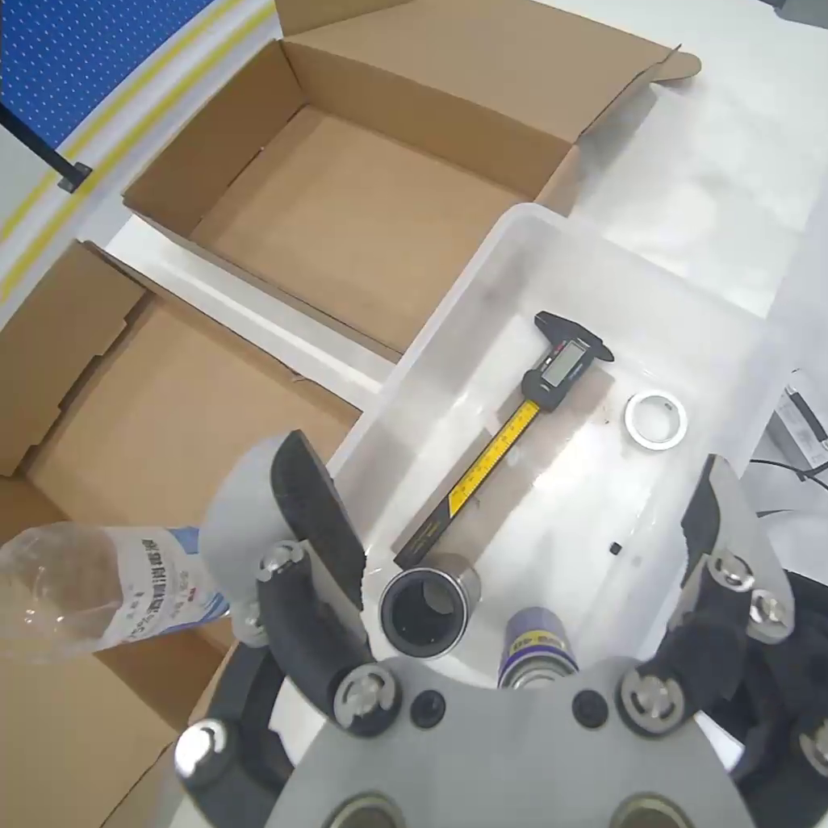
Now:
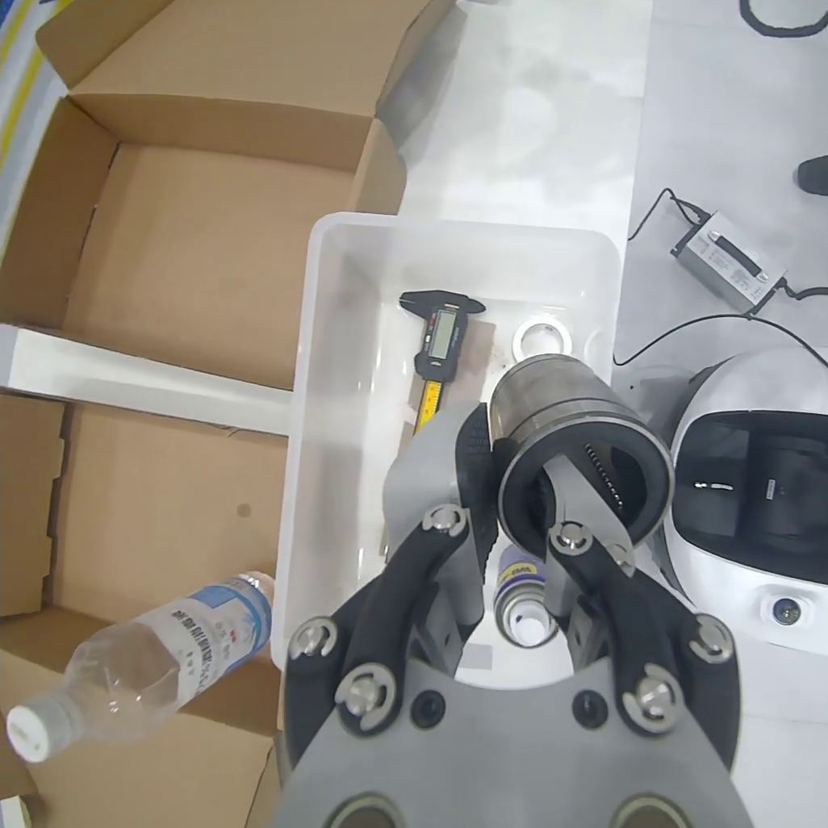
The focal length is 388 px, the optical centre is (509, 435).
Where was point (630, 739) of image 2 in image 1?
on the gripper
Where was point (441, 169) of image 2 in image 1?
[594, 224]
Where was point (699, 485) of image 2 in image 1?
hidden
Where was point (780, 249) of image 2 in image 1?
out of view
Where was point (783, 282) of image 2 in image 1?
out of view
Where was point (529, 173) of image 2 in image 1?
[677, 257]
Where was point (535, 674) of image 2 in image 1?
hidden
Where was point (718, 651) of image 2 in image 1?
on the gripper
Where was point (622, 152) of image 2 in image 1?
[771, 270]
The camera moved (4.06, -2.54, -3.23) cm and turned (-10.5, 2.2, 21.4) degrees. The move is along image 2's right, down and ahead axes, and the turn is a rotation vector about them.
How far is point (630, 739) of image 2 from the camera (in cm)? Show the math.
Match in image 1: it moves with the camera, so can't triangulate
Estimated depth ≈ 5.5 cm
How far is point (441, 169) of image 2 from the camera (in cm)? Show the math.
Match in image 1: (594, 224)
Lens distortion: too large to triangulate
Estimated depth ≈ 34.3 cm
